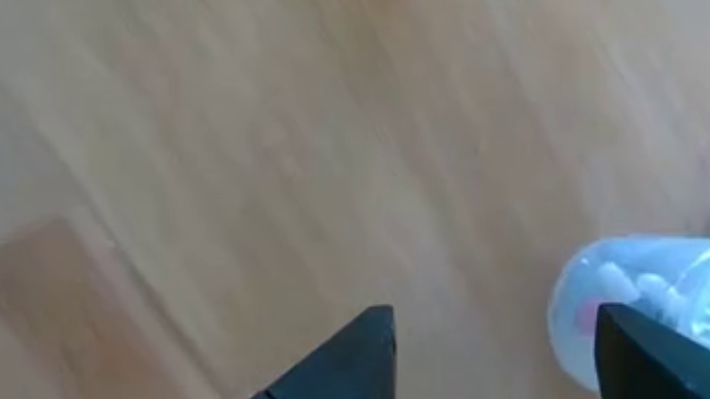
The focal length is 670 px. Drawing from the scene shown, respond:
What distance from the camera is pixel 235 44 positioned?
271 millimetres

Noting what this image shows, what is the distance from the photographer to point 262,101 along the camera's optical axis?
10.71 inches

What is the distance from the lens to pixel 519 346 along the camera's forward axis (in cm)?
28.5

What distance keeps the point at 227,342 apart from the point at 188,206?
0.055m

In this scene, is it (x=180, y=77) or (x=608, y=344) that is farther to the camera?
(x=180, y=77)

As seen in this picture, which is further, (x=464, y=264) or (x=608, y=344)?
(x=464, y=264)

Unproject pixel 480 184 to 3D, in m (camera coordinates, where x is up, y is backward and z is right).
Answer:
(0.007, -0.285, 0.055)

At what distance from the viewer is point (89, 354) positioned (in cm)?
26.0

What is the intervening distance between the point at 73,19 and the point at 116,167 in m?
0.057

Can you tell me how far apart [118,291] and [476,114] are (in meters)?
0.156

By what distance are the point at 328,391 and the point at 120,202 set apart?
20.8cm

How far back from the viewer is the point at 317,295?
0.895 ft

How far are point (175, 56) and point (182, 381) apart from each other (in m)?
0.125

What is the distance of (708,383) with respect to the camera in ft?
0.232

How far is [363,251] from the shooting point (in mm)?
276

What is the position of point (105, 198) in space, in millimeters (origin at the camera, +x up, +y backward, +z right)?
(0, -262, -92)

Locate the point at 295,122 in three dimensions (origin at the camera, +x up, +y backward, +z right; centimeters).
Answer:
(3.1, -27.4, -2.3)

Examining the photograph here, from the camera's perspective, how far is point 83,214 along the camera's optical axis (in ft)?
0.857

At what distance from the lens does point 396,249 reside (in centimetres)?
27.8

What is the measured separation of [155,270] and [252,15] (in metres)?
0.106
